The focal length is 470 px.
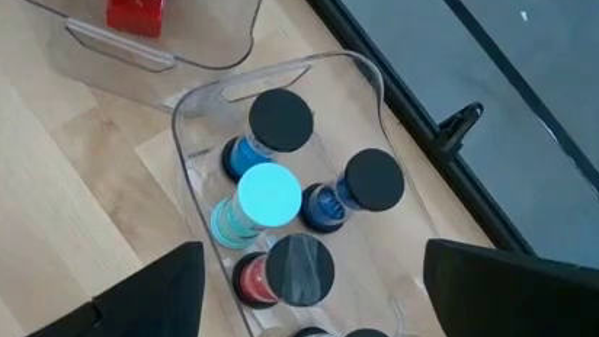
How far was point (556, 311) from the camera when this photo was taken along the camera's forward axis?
70mm

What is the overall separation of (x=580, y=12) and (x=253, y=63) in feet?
7.030

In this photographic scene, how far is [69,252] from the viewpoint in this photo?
34.7cm

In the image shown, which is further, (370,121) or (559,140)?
(559,140)

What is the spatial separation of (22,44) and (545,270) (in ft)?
1.390

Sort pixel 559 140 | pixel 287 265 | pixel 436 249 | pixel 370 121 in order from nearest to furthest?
pixel 436 249 → pixel 287 265 → pixel 370 121 → pixel 559 140

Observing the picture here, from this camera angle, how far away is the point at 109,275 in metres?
0.352

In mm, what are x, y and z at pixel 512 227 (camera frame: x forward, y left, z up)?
(480, -211, -59)

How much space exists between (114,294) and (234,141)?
0.336 meters

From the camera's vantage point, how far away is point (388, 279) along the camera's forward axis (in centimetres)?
43.7

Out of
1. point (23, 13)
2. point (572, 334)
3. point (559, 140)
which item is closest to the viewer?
point (572, 334)

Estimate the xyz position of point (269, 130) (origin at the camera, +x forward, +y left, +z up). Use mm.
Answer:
(326, 21, 26)

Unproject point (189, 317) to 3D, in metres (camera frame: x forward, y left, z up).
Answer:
(0.091, 0.022, -0.029)

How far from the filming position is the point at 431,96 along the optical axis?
1.663 m

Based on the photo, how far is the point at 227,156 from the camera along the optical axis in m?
0.406

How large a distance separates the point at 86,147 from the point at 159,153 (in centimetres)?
5.8

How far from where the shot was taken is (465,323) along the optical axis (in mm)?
92

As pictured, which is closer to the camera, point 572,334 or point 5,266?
point 572,334

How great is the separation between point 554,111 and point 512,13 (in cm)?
42.6

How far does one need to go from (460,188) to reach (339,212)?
0.146 m

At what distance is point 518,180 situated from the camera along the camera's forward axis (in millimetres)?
1688

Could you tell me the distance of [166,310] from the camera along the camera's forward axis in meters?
0.077

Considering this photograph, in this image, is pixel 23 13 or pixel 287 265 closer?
pixel 287 265
